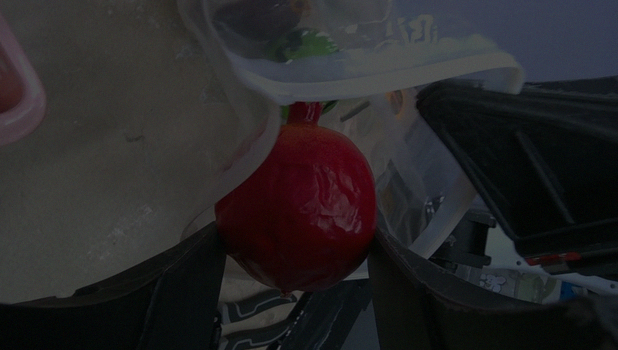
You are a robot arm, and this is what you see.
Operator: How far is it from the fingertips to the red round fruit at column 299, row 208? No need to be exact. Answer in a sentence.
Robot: That's about 41 millimetres.
